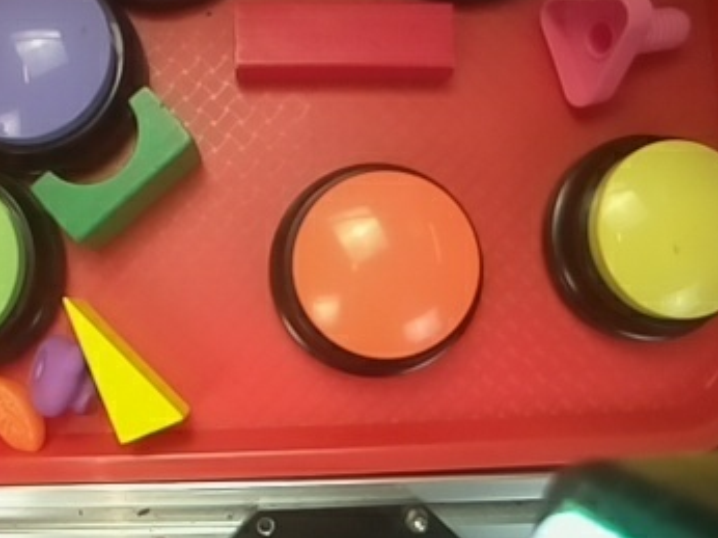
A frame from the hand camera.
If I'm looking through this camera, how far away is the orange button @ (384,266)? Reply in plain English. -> The orange button @ (384,266) lies at roughly 25.6 cm from the camera.
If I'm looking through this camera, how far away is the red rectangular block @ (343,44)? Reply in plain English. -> The red rectangular block @ (343,44) lies at roughly 27.8 cm from the camera.
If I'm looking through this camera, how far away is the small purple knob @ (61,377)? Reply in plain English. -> The small purple knob @ (61,377) lies at roughly 26.8 cm from the camera.
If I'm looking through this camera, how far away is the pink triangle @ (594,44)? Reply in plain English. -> The pink triangle @ (594,44) lies at roughly 27.7 cm from the camera.
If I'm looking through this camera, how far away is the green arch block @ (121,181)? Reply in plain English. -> The green arch block @ (121,181) lies at roughly 26.7 cm from the camera.
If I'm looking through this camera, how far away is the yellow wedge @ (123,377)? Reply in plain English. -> The yellow wedge @ (123,377) lies at roughly 26.2 cm from the camera.
